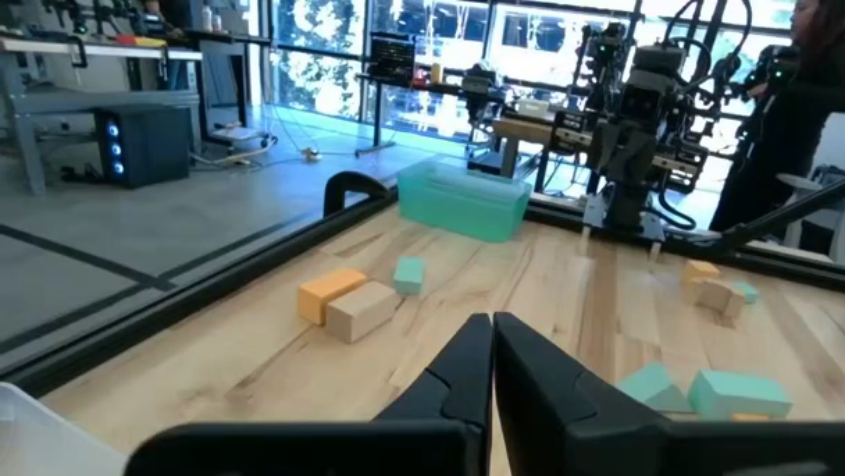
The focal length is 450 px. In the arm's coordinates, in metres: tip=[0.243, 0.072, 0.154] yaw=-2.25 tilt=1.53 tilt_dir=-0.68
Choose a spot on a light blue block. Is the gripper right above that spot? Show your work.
Light blue block: pixel (727, 394)
Going straight down, the gripper lands: below the image
Error right in the image ≈ 0.221 m
Error up in the image ≈ 0.183 m
Image right, in the arm's axes = (cos(yaw), sin(yaw)) = (cos(-2.25), sin(-2.25)) = (-0.628, -0.778)
Image up, in the arm's axes = (-sin(yaw), cos(yaw)) = (0.778, -0.628)
Move = error right × image right + error up × image up = 0.221 × (-0.628, -0.778) + 0.183 × (0.778, -0.628) = (0.004, -0.287) m
New position = tip + move = (0.243, 0.072) + (0.004, -0.287) = (0.247, -0.215) m
Distance to move = √(0.004² + (-0.287)²) = 0.287 m
Lined up (within 0.02 m)? 0.287 ≥ 0.02, so no
